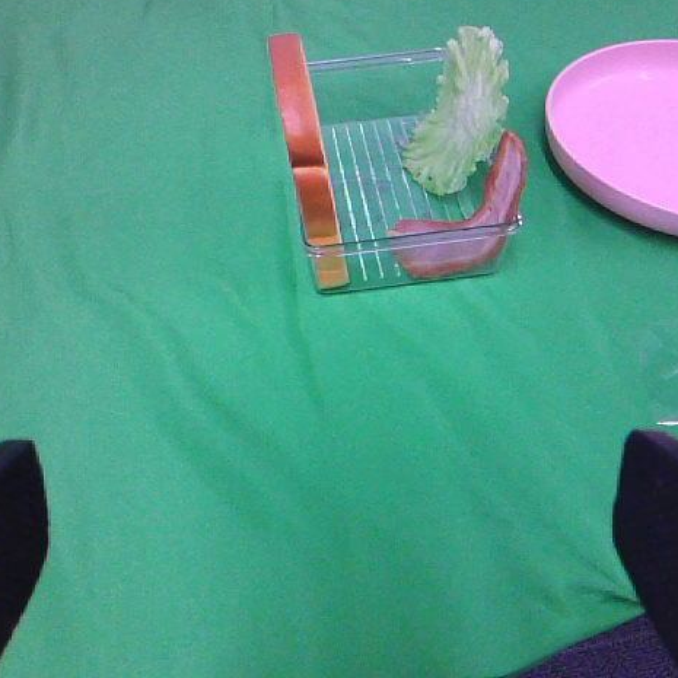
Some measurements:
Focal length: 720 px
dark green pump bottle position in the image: not in view
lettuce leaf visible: yes
